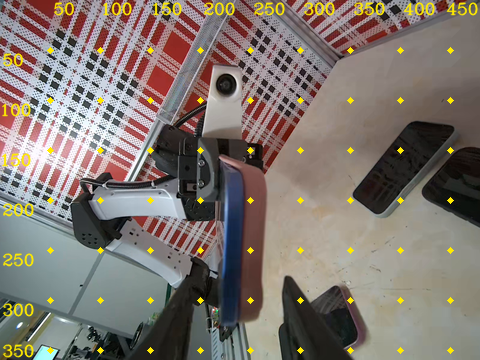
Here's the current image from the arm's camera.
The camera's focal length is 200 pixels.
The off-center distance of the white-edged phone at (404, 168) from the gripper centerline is 10 inches right.
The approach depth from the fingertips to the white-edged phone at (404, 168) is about 8 inches.
